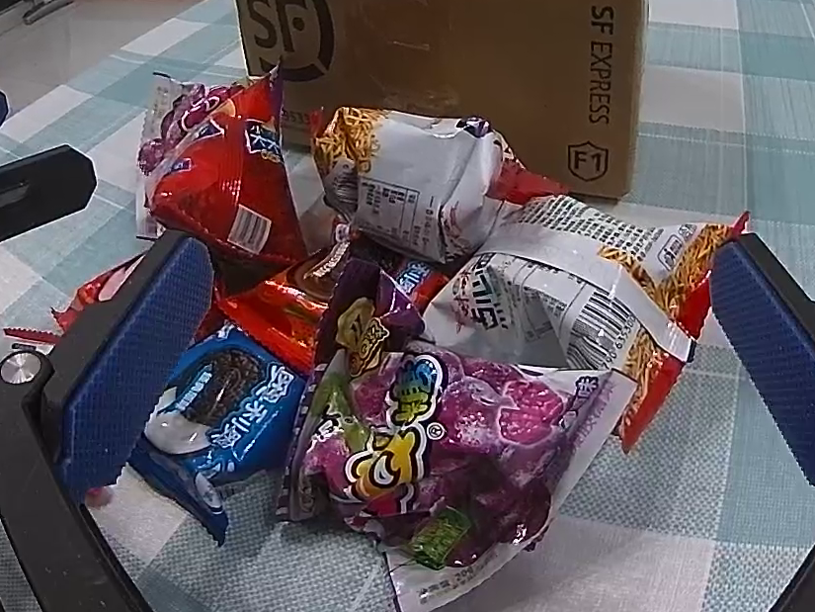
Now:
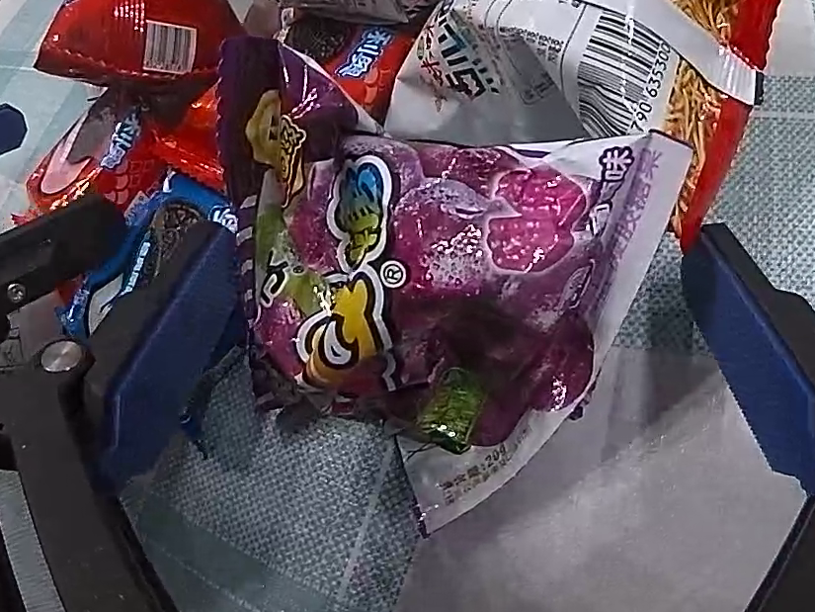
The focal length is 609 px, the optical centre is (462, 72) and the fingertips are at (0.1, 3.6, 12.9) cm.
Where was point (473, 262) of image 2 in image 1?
[488, 432]
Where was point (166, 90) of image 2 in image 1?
[239, 262]
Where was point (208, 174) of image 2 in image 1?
[267, 337]
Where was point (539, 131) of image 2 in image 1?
[531, 359]
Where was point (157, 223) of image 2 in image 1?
[218, 361]
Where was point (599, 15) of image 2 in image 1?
[593, 291]
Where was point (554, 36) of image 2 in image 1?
[561, 300]
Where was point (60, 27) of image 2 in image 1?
[170, 188]
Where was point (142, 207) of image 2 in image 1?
[203, 344]
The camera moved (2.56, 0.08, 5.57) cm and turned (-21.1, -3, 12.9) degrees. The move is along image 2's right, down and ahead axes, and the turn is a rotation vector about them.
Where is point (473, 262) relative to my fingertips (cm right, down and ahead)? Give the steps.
Match in image 1: (488, 432)
Lens distortion: too large to triangulate
Estimated depth ≈ 9.2 cm
Right of the camera = (x - centre x) · depth / focal length = (473 - 462) · 9.2 / 609 = 0.2 cm
Down from the camera = (y - centre y) · depth / focal length = (262 - 72) · 9.2 / 609 = 2.9 cm
From the fingertips = (right, down, depth) - fingertips = (0.2, 2.9, 9.2) - (0.1, 3.6, 12.9) = (0.1, -0.7, -3.7) cm
Is that point where the fingertips would close? maybe
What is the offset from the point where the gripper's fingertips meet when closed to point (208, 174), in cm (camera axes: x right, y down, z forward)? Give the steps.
Match in image 1: (267, 337)
Lens distortion: large, but it mostly cancels out here
Without the rotation = (267, 337) rotated by (21.1, 3, -12.9) degrees = (351, 126)
Shift in x = 351 - 208 = 143 px
Pixels from centre = 351 - 462 = -111 px
Depth = (focal length · move right - pixels from centre · move ahead) / shift = (609 · 2.56 - (-111) · 5.57) / 143 = (1559.04 - (-618.27)) / 143 = 2177.31 / 143 = 15.2 cm
Right of the camera ≈ -6.8 cm
Down from the camera ≈ 2.7 cm
From the fingertips = (right, down, depth) - fingertips = (-6.8, 2.7, 15.2) - (0.1, 3.6, 12.9) = (-6.9, -0.9, 2.3) cm
Is that point where the fingertips would close? no
